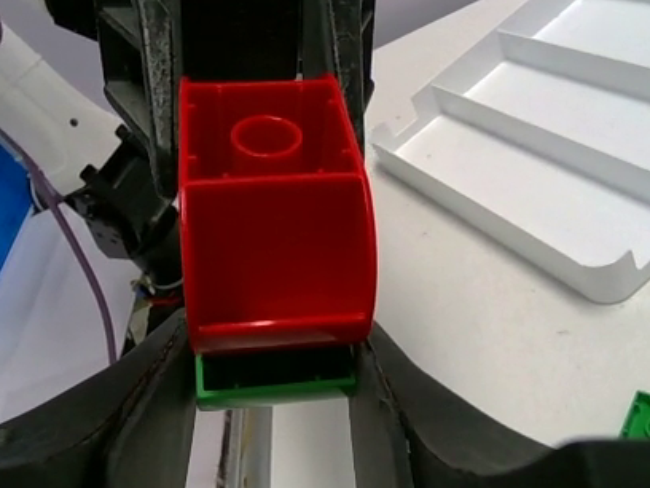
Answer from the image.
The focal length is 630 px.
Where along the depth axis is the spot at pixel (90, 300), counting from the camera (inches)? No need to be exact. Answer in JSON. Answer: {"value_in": 26}
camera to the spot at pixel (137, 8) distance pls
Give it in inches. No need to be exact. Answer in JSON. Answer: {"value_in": 5}
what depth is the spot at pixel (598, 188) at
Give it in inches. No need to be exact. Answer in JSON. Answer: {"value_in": 17}
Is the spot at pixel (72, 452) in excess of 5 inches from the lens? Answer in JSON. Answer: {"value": false}
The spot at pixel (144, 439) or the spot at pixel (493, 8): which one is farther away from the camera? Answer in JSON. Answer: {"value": "spot at pixel (493, 8)"}
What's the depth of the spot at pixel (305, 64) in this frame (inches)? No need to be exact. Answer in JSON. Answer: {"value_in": 7}
